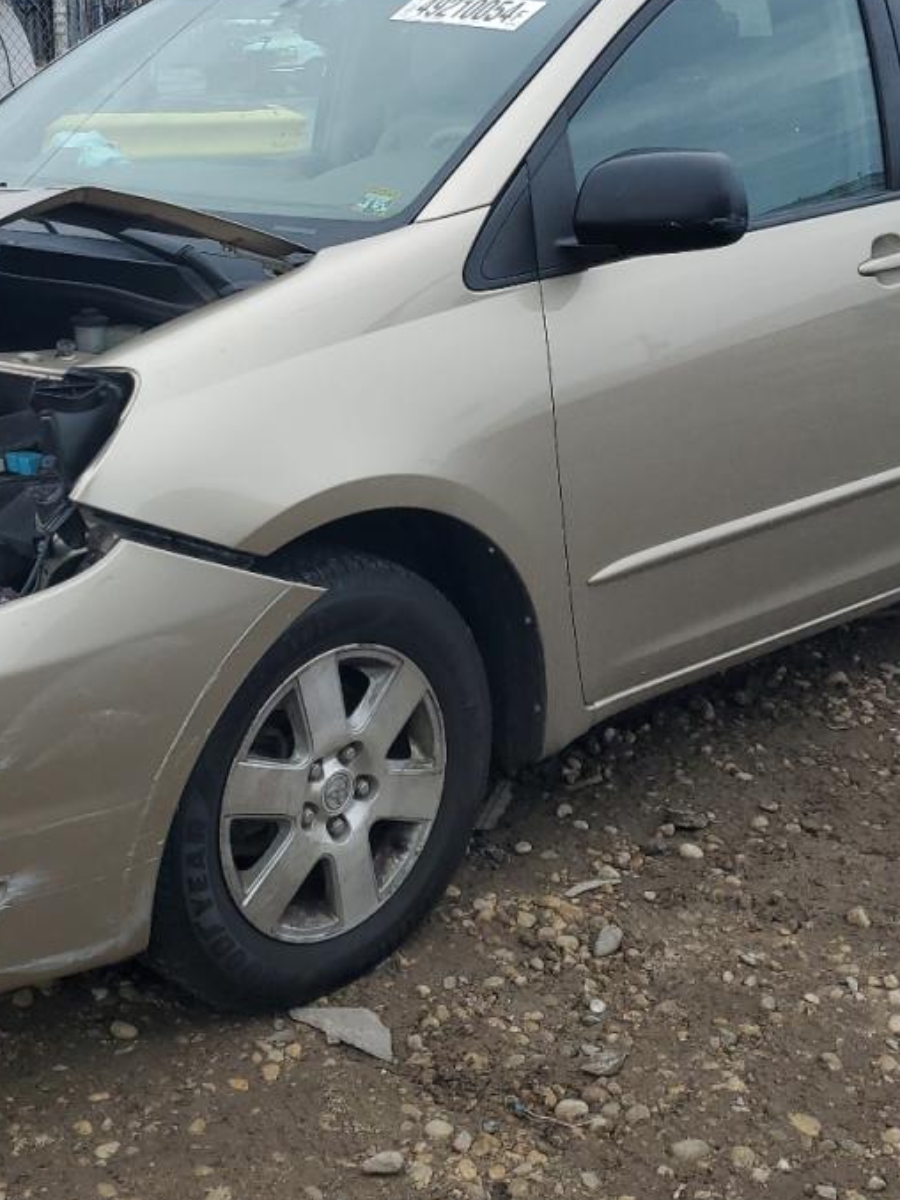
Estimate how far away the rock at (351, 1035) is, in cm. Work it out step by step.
Edges: (291, 1014), (394, 1055)
Physical size ≈ 17.9 cm
Size in pixels = sqrt((394 - 291)^2 + (1055 - 1014)^2) = 111 px
Focal length ≈ 1810 px
Depth = focal length * physical size / size in pixels = 1810 * 17.9 / 111 = 291.9 cm
